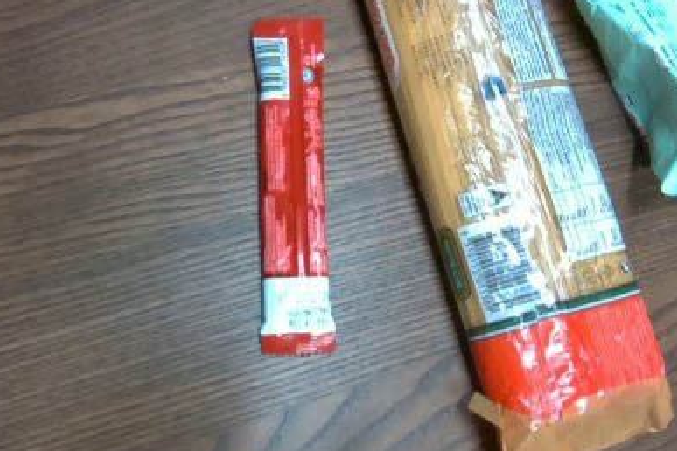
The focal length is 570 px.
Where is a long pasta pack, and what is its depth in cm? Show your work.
Position in the image: (567, 357)
Endpoints: (438, 240), (604, 186)
Apparent size = √((604 − 438)² + (240 − 186)²) = 175 px
Actual size ≈ 7.9 cm
Depth = focal length × actual size / apparent size = 570 × 7.9 / 175 = 25.7 cm
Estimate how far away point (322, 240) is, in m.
0.257
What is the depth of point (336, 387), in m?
0.259
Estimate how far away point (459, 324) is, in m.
0.271
